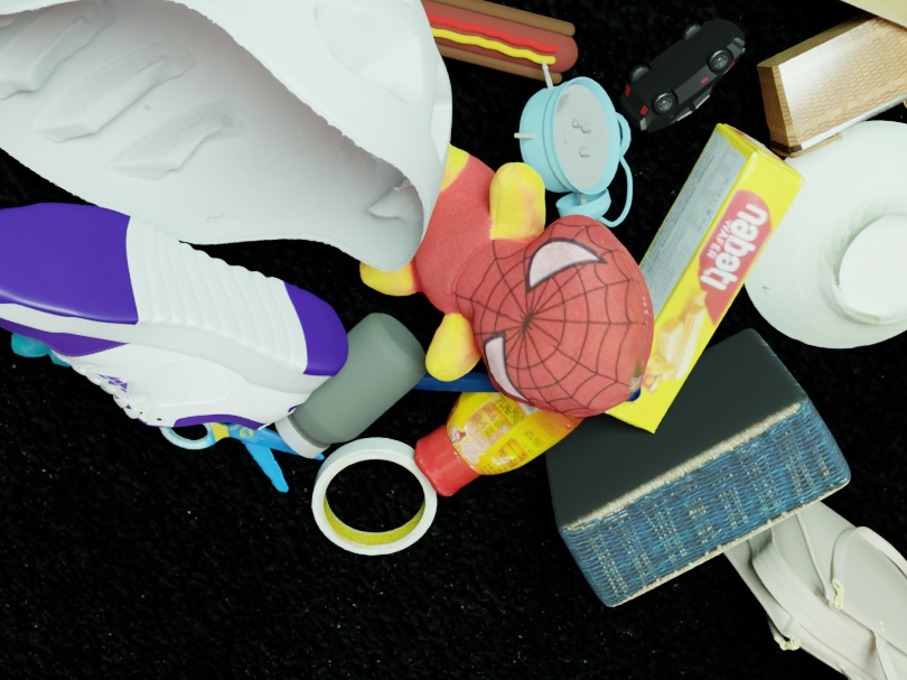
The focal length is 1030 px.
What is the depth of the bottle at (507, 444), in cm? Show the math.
Edge pixels: (429, 479), (580, 419)
Real size across the view ~ 12.0 cm
Size in pixels = sqrt((580 - 429)**2 + (479 - 419)**2) = 162 px
Distance = focal length * real size / size in pixels = 1030 * 12.0 / 162 = 76.3 cm
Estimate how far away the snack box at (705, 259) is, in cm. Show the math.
Edge pixels: (764, 146), (614, 418)
Real size across the view ~ 21.3 cm
Size in pixels = sqrt((764 - 614)**2 + (418 - 146)**2) = 311 px
Distance = focal length * real size / size in pixels = 1030 * 21.3 / 311 = 70.5 cm
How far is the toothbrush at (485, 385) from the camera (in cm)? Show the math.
Edge pixels: (421, 380), (641, 390)
Real size across the view ~ 15.2 cm
Size in pixels = sqrt((641 - 421)**2 + (390 - 380)**2) = 220 px
Distance = focal length * real size / size in pixels = 1030 * 15.2 / 220 = 71.2 cm
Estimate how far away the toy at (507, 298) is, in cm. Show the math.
Edge pixels: (425, 231), (636, 394)
Real size across the view ~ 16.9 cm
Size in pixels = sqrt((636 - 425)**2 + (394 - 231)**2) = 267 px
Distance = focal length * real size / size in pixels = 1030 * 16.9 / 267 = 65.2 cm
